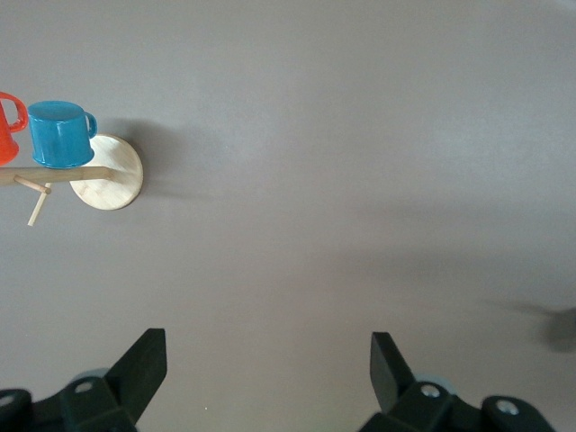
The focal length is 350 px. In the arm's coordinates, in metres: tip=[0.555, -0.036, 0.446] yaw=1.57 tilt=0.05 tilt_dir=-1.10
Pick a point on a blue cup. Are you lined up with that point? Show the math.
Blue cup: pixel (60, 130)
Going straight down, the gripper lands at: (296, 227)
Error right in the image ≈ -0.296 m
Error up in the image ≈ 0.152 m
Image right, in the arm's axes = (cos(yaw), sin(yaw)) = (cos(1.57), sin(1.57)) = (0.001, 1.000)
Image up, in the arm's axes = (-sin(yaw), cos(yaw)) = (-1.000, 0.001)
Move = error right * image right + error up * image up = -0.296 * (0.001, 1.000) + 0.152 * (-1.000, 0.001) = (-0.152, -0.296) m
Goal = tip + move = (0.555, -0.036) + (-0.152, -0.296) = (0.403, -0.332) m
Distance to move = sqrt((-0.152)^2 + (-0.296)^2) = 0.333 m
Lined up (within 0.02 m)? 0.333 >= 0.02, so no
